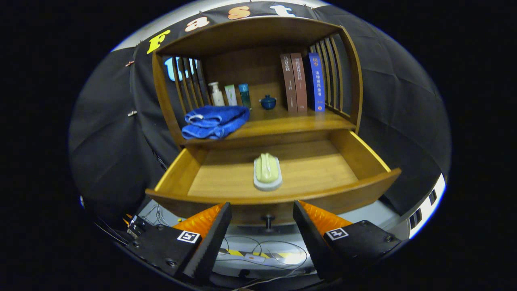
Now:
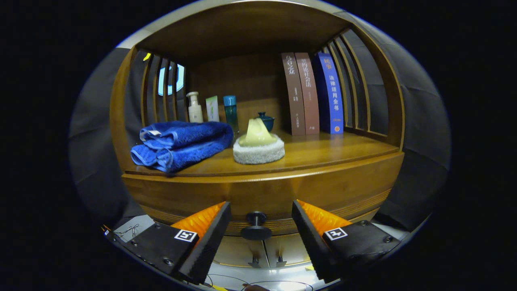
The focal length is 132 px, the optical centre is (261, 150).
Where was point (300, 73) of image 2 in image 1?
[294, 70]
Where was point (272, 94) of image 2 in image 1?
[273, 79]
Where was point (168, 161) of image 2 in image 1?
[221, 133]
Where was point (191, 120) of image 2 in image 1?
[216, 103]
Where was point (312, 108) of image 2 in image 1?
[301, 94]
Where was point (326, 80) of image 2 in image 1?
[313, 74]
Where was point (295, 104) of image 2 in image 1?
[290, 91]
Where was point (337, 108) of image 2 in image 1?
[320, 94]
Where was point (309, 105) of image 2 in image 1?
[299, 92]
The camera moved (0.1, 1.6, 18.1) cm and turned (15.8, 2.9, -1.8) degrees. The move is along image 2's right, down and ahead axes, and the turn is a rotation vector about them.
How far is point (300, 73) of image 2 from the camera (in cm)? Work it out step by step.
Match in image 1: (294, 70)
Lens distortion: too large to triangulate
Depth by eye ≈ 27.0 cm
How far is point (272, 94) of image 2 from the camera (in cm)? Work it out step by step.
Match in image 1: (273, 79)
Lens distortion: too large to triangulate
Depth by eye ≈ 43.9 cm
